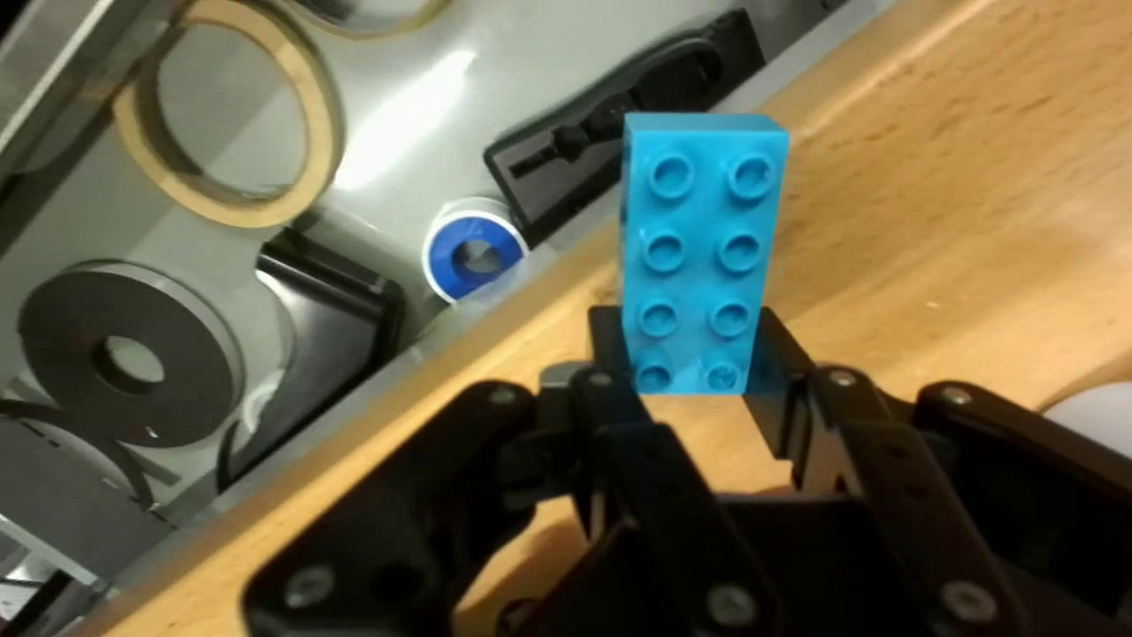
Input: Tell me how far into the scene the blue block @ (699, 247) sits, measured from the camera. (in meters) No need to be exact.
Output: 0.15 m
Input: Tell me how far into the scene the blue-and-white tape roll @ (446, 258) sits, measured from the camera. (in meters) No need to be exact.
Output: 0.31 m
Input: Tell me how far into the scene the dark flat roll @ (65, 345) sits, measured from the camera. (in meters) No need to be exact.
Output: 0.38 m
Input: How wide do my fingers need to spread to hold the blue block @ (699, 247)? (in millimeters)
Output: 33 mm
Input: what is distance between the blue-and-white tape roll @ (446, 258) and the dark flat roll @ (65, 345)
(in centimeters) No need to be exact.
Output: 25 cm
